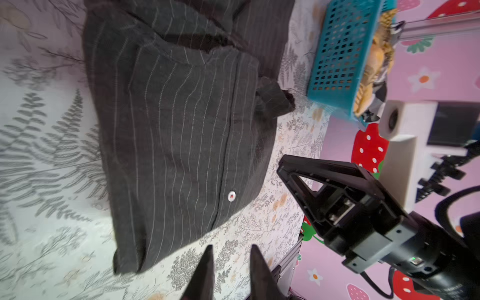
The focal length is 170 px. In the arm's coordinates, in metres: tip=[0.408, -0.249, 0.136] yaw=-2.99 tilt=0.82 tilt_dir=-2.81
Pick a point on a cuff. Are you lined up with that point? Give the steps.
Cuff: at (275, 99)
Where the gripper would land if lowered vertically: (164, 198)
Gap right in the image: about 0.156 m
Gap up in the image: about 0.073 m
Image right, in the arm's axes = (cos(yaw), sin(yaw)) = (cos(-2.99), sin(-2.99)) = (-0.989, -0.151)
Image up, in the arm's axes = (-sin(yaw), cos(yaw)) = (0.151, -0.989)
Move = gap right * image right + gap up * image up = 0.156 * (-0.989, -0.151) + 0.073 * (0.151, -0.989) = (-0.143, -0.096) m
Goal = tip + move = (0.408, -0.249) + (-0.143, -0.096) = (0.265, -0.345) m
Distance to move = sqrt((-0.143)^2 + (-0.096)^2) = 0.172 m
Lined up (within 0.02 m)? 0.172 >= 0.02, so no
